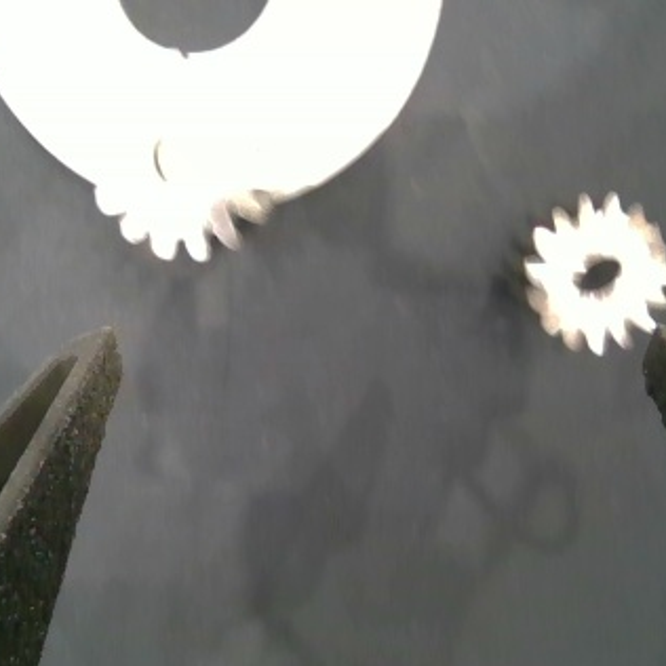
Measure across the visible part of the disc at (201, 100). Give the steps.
Actual span ≈ 12.1 cm
Opposite edges: (5, 100), (405, 100)
Span in pixels = 405 - 5 = 400 px
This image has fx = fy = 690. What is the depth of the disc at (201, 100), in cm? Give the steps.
Distance = focal length × actual span / span in pixels = 690 × 12.1 / 400 = 20.9 cm
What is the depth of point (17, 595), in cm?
8.4
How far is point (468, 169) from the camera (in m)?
0.215
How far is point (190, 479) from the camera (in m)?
0.249
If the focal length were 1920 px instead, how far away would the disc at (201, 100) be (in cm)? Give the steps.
Distance = focal length × actual span / span in pixels = 1920 × 12.1 / 400 = 58.1 cm
